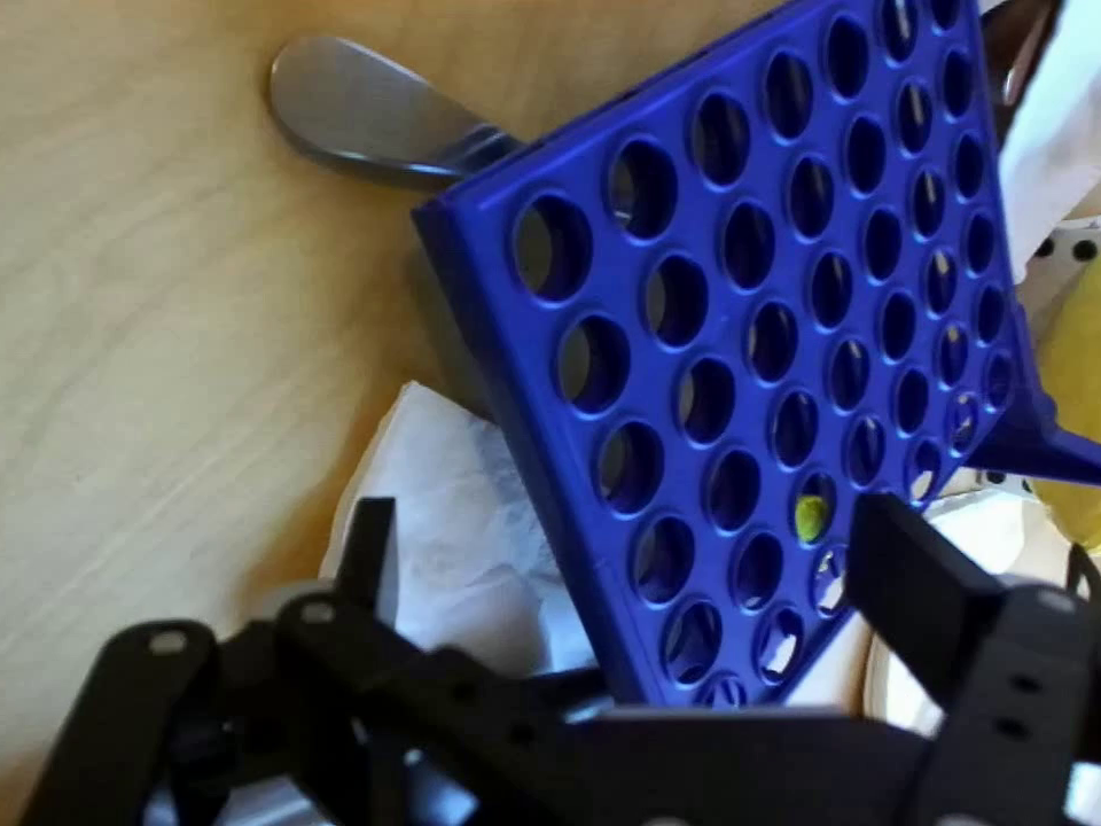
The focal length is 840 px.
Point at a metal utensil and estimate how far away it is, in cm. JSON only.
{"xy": [373, 110], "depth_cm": 19.6}
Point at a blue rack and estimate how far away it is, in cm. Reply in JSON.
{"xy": [749, 396], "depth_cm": 25.3}
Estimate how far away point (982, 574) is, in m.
0.127
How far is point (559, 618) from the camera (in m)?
0.273
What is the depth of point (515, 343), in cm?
19.3
